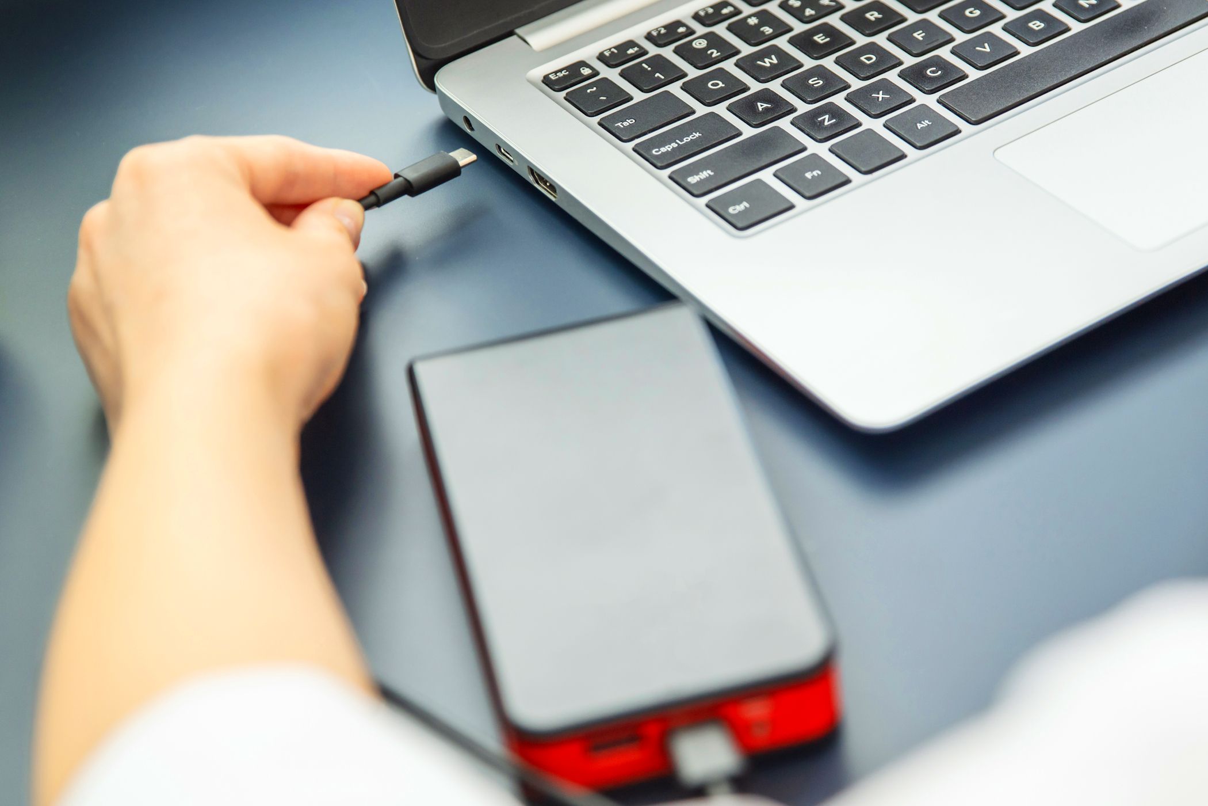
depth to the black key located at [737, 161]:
46.0 centimetres.
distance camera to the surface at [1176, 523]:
38.8 centimetres.
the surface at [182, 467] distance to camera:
35.9 centimetres.
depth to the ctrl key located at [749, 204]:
44.8 centimetres.
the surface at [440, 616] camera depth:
38.5 centimetres.
